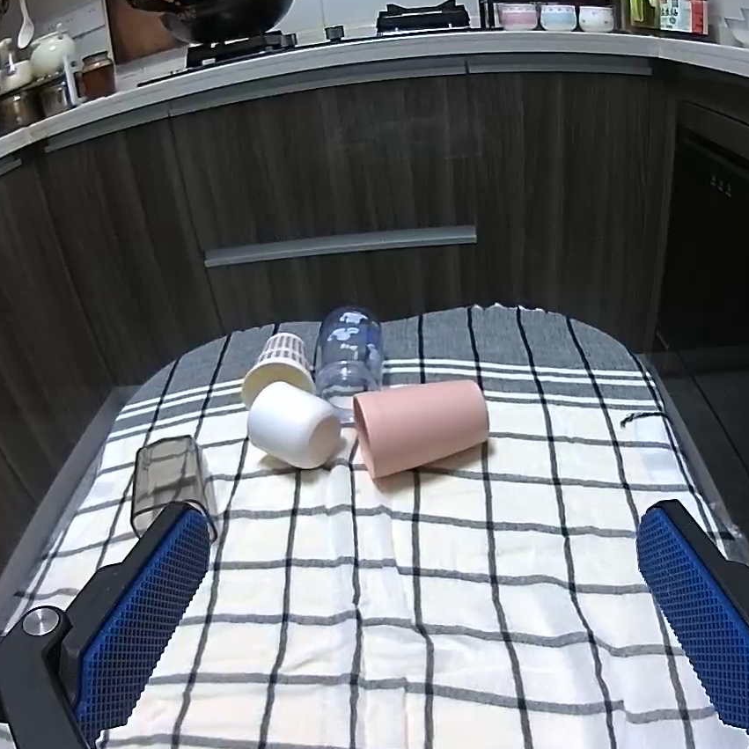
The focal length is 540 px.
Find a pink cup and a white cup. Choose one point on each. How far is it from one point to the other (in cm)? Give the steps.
Pink cup: at (412, 426), depth ≈ 42.8 cm
White cup: at (294, 426), depth ≈ 44.1 cm
Gap across the image ≈ 9.8 cm
Depth gap = 44.1 - 42.8 = 1.3 cm
Distance = √(gap across the image² + depth gap²) = √(9.8² + 1.3²) = 9.9 cm
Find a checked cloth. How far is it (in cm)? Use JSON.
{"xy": [431, 676], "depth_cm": 29.8}
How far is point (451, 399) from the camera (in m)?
0.445
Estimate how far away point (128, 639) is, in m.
0.072
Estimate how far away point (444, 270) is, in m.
1.103
